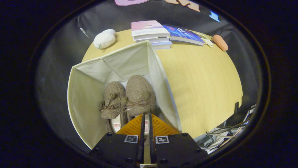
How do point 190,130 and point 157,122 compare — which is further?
point 190,130

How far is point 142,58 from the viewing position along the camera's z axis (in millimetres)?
157

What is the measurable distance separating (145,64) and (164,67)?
135mm

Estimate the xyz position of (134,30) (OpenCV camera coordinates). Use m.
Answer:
(-0.077, -0.289, 0.243)

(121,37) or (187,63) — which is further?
(121,37)

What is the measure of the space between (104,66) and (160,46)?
274 millimetres

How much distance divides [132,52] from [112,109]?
0.17 metres

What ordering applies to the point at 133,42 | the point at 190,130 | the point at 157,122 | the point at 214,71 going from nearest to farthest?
the point at 157,122
the point at 190,130
the point at 214,71
the point at 133,42

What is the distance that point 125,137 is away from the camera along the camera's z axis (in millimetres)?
62

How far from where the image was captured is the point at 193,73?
0.29 metres

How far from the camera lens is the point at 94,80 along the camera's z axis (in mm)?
189

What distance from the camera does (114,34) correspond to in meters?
0.32

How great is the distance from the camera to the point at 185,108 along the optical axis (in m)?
0.26

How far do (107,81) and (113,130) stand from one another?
18.9 centimetres

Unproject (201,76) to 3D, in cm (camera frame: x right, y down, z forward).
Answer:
(22.3, -5.1, 28.1)

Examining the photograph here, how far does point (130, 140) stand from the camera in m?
0.06

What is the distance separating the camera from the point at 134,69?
0.20 meters
